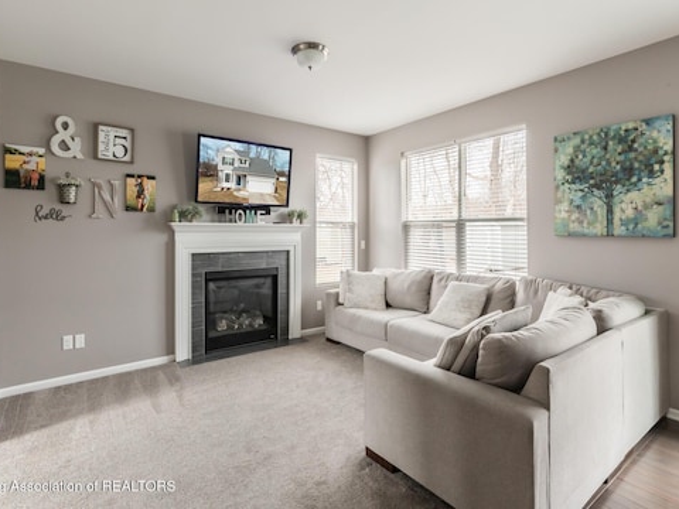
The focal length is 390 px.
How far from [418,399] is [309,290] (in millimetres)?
3183

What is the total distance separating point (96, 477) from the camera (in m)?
2.06

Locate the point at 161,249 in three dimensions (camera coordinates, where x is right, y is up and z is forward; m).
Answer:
(-1.80, 0.05, 3.80)

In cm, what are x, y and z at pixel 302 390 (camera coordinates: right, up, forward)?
(-32, -115, 324)

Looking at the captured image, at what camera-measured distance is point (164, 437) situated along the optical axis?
2.47 m

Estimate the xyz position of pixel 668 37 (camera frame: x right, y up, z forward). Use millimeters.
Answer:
(2328, 1543, 2873)

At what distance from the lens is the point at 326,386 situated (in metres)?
3.34

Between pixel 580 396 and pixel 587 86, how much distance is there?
2.70 metres

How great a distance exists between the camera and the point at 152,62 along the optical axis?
10.2 feet

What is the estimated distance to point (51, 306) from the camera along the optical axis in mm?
3207

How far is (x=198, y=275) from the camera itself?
4.00 meters

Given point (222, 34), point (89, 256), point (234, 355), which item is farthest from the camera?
point (234, 355)

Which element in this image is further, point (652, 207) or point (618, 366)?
point (652, 207)

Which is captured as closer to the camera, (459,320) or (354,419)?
(354,419)

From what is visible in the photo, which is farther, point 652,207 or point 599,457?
point 652,207

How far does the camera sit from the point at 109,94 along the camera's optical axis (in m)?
3.48

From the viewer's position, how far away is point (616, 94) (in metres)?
3.15

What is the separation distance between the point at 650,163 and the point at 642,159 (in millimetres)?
57

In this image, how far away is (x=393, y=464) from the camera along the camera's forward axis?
211cm

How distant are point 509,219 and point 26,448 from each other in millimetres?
4326

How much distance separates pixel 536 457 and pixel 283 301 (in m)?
3.49

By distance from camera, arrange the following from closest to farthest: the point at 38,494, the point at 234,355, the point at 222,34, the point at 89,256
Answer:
the point at 38,494 < the point at 222,34 < the point at 89,256 < the point at 234,355

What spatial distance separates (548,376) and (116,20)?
127 inches
